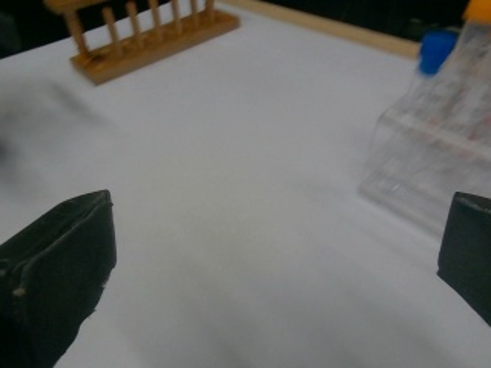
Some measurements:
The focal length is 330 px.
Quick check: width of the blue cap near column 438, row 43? 1.4 cm
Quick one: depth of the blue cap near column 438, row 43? 17.9 cm
